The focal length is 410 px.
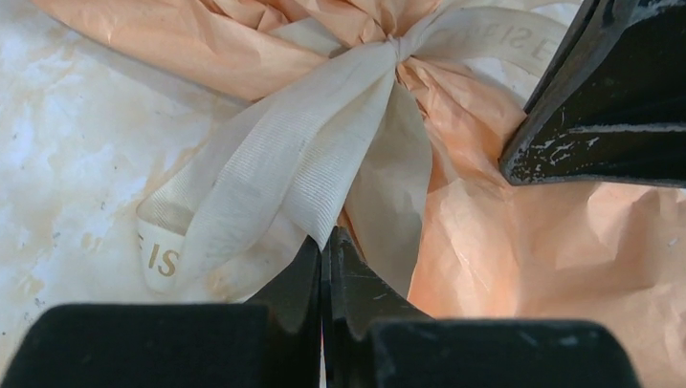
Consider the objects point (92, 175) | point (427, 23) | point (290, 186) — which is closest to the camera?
point (290, 186)

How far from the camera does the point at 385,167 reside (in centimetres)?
14.1

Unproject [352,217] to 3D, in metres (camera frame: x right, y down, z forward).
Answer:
(0.003, 0.008, 0.150)

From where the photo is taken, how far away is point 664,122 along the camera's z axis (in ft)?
0.36

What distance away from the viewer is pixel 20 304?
6.59 inches

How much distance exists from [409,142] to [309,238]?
4.7 cm

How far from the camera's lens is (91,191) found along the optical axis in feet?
0.58

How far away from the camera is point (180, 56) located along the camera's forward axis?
7.07 inches

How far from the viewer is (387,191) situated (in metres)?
0.14

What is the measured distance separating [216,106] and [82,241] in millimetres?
83

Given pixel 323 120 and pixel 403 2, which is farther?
pixel 403 2

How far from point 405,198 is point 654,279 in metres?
0.08

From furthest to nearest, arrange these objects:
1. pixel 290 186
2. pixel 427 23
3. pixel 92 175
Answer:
pixel 92 175 > pixel 427 23 > pixel 290 186

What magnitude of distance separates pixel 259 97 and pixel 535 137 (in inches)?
4.48

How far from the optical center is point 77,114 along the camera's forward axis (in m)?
0.18

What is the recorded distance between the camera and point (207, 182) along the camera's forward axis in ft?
0.54

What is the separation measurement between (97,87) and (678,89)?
21.6 cm

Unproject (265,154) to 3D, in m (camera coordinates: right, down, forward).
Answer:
(-0.025, -0.013, 0.133)

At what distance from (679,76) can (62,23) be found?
238mm

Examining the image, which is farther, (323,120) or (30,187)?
(30,187)

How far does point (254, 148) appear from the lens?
0.14 metres

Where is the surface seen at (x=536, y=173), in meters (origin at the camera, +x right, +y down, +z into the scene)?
(0.069, -0.007, 0.150)

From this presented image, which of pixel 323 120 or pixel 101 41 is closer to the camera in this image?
pixel 323 120
